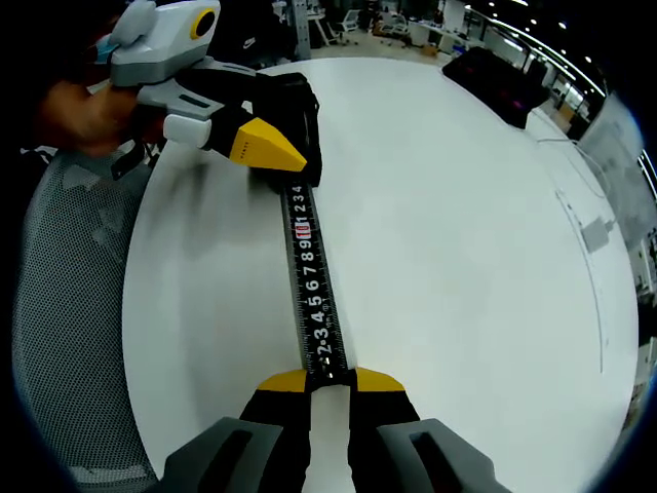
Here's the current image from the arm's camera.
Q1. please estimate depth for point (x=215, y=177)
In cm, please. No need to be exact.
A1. 20 cm

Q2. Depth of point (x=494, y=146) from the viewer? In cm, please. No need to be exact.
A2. 20 cm

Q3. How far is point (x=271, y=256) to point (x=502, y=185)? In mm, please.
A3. 244 mm

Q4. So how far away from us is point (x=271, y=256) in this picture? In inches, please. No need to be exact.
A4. 6 in

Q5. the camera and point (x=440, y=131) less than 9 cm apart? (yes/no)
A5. no

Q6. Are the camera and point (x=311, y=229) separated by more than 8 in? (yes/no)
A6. no

